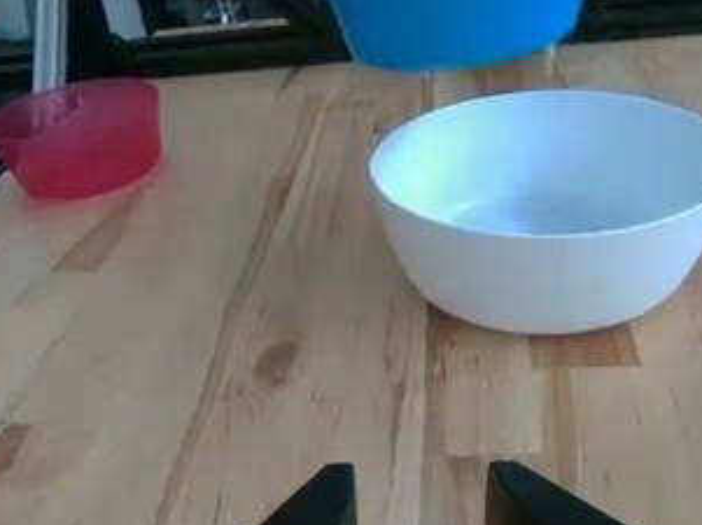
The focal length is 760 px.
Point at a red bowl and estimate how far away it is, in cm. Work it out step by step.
Position in the image: (73, 136)
Opposite edges: (6, 160), (159, 120)
Apparent span = √((159 − 6)² + (160 − 120)²) = 158 px
Real span ≈ 10.3 cm
Depth = focal length × real span ÷ apparent span = 760 × 10.3 ÷ 158 = 49.5 cm
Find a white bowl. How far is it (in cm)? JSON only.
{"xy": [549, 187], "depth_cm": 40.2}
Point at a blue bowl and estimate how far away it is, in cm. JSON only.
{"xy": [446, 1], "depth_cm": 28.2}
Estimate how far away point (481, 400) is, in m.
0.303
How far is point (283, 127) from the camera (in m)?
0.570
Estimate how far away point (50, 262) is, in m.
0.438
